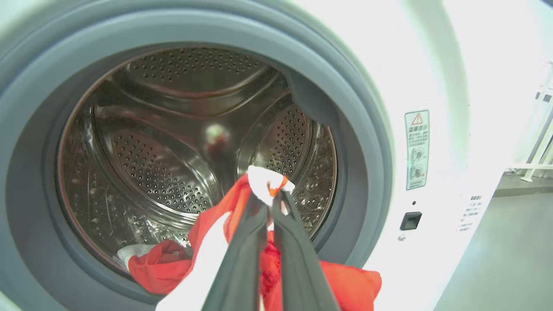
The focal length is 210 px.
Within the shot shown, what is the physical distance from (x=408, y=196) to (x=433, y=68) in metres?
0.11

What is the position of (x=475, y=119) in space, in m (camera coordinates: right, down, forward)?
(0.154, -0.025, 0.156)

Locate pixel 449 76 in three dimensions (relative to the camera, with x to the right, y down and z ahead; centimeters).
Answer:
(12.6, -5.4, 14.7)

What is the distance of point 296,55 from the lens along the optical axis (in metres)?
0.12

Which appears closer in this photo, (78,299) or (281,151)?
(78,299)

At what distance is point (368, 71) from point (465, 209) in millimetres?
164

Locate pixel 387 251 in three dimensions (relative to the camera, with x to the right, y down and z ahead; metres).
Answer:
(0.109, 0.098, 0.203)

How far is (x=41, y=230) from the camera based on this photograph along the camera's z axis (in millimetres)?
156

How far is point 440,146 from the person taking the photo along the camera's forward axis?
174 mm

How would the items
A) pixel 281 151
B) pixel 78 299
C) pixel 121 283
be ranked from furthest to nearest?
pixel 281 151, pixel 121 283, pixel 78 299

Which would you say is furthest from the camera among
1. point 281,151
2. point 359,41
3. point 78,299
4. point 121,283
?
point 281,151

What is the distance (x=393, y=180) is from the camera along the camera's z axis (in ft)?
0.58

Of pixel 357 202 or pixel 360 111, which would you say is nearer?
pixel 360 111

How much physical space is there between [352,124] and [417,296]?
0.22 m

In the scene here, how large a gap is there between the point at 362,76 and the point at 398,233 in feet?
0.51

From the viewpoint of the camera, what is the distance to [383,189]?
0.17 metres

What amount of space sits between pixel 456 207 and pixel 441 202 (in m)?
0.01

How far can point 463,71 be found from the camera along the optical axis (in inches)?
5.64

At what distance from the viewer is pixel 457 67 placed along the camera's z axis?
0.14m

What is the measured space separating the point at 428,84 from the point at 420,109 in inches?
0.76

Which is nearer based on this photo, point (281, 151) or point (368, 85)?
point (368, 85)

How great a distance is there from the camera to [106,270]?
0.21 metres

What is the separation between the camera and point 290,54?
0.12 metres
